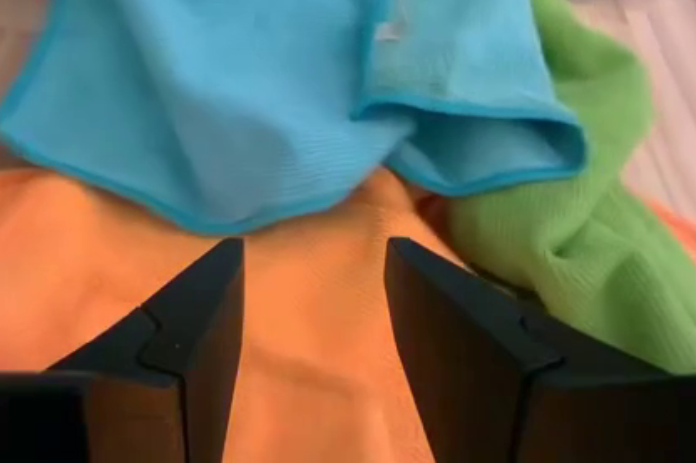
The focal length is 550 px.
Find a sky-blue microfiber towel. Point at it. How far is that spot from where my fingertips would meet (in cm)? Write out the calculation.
Where the fingertips would meet: at (325, 258), depth ≈ 10.9 cm
Sky-blue microfiber towel: at (288, 44), depth ≈ 22.7 cm
Forward = object depth - fingertip depth = 22.7 - 10.9 = 11.8 cm
Right of the fingertips ≈ -0.4 cm
Down from the fingertips ≈ -6.9 cm
Straight-line distance = sqrt(forward^2 + right^2 + down^2) = sqrt(11.8^2 + (-0.4)^2 + (-6.9)^2) = 13.7 cm
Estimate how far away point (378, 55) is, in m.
0.211
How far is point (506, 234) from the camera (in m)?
0.193
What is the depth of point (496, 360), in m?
0.065
